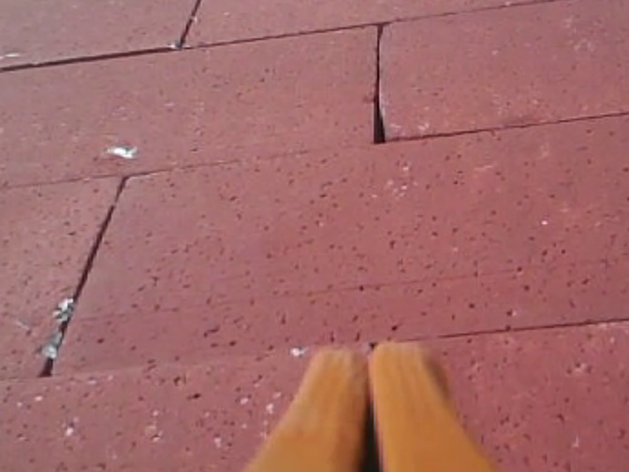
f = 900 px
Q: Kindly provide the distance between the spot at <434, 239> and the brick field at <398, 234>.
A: About 1.5 cm, straight-line.
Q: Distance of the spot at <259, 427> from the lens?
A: Around 27.7 cm.
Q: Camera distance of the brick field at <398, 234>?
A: Maybe 33.8 cm.
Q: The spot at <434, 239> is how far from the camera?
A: It's 33.1 cm away.
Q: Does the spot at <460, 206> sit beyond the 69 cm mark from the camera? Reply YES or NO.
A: NO
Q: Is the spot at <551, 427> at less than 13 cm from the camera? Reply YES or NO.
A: NO
